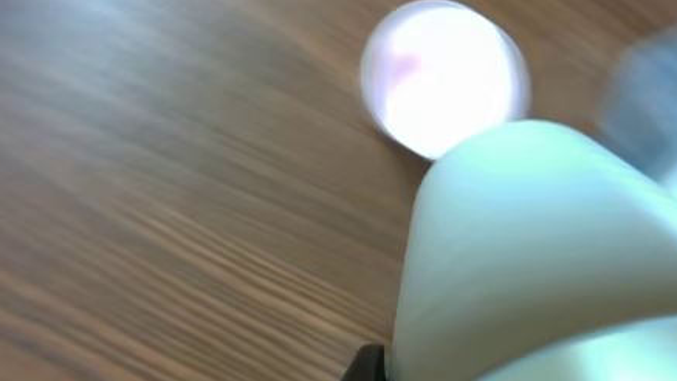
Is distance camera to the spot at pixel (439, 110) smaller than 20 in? Yes
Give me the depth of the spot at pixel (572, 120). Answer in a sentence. The spot at pixel (572, 120) is at a depth of 13.8 in.
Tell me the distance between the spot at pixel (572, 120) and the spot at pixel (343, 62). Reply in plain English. Straight-line distance, the spot at pixel (572, 120) to the spot at pixel (343, 62): 6.8 in.
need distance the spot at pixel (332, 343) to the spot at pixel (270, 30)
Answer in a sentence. The direct distance between the spot at pixel (332, 343) and the spot at pixel (270, 30) works out to 8.1 in.
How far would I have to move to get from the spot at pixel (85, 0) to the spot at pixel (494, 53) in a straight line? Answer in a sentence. The vector from the spot at pixel (85, 0) to the spot at pixel (494, 53) has a length of 9.2 in.
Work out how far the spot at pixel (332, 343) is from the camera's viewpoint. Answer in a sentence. The distance from the camera to the spot at pixel (332, 343) is 13.3 in.
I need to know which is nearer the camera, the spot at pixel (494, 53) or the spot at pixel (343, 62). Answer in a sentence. Looking at the spot at pixel (494, 53) and the spot at pixel (343, 62), what sits nearer the lens is the spot at pixel (494, 53).
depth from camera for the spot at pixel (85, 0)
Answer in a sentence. The spot at pixel (85, 0) sits 12.0 in from the camera.
